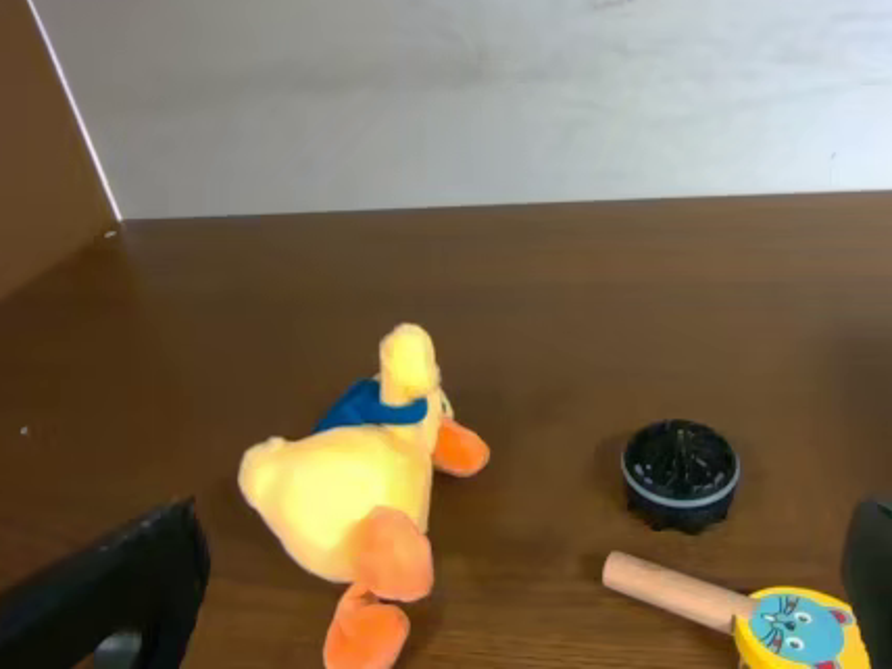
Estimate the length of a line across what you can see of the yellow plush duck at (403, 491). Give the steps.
Physical size ≈ 10.3 cm
Opposite edges: (287, 553), (486, 447)
Apparent size = √((486 - 287)² + (553 - 447)²) = 225 px
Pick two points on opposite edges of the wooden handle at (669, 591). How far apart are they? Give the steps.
Physical size ≈ 5.3 cm
Opposite edges: (605, 569), (735, 614)
Apparent size = √((735 - 605)² + (614 - 569)²) = 138 px
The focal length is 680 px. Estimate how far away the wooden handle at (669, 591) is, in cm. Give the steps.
Distance = focal length × physical size / apparent size = 680 × 5.3 / 138 = 26.1 cm
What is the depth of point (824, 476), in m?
0.318
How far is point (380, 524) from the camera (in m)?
0.259
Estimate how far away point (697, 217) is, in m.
0.575
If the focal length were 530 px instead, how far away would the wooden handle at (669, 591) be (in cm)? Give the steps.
Distance = focal length × physical size / apparent size = 530 × 5.3 / 138 = 20.4 cm
